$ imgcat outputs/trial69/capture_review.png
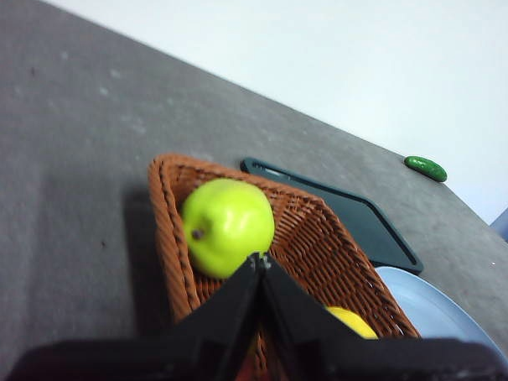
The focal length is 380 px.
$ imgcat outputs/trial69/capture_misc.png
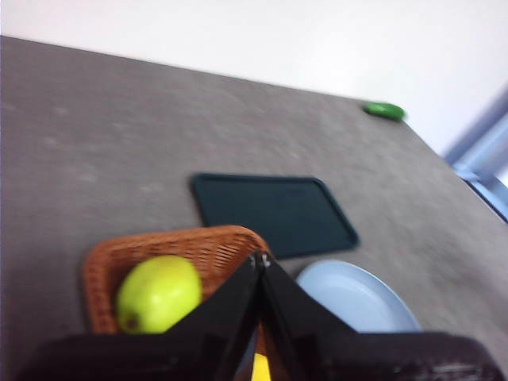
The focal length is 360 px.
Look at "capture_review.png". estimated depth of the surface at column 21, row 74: 40.3cm
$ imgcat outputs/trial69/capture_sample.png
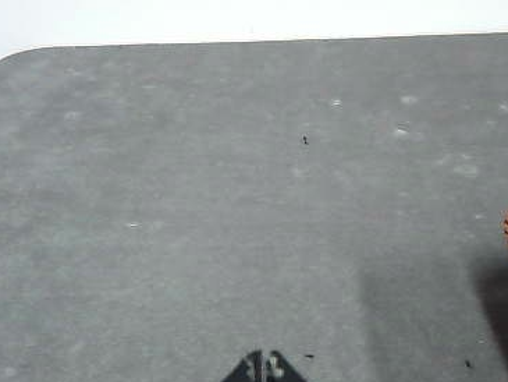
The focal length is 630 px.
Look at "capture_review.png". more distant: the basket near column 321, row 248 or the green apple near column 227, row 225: the basket
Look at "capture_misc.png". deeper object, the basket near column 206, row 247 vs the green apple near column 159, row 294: the basket
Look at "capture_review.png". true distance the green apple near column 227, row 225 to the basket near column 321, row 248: 14.2cm
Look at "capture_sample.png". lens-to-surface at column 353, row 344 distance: 30.1cm
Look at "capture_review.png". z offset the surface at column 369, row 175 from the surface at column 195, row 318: 70.5cm
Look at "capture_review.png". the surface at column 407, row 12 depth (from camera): 81.0cm
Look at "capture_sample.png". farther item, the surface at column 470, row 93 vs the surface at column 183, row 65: the surface at column 183, row 65
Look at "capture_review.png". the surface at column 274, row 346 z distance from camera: 9.8cm
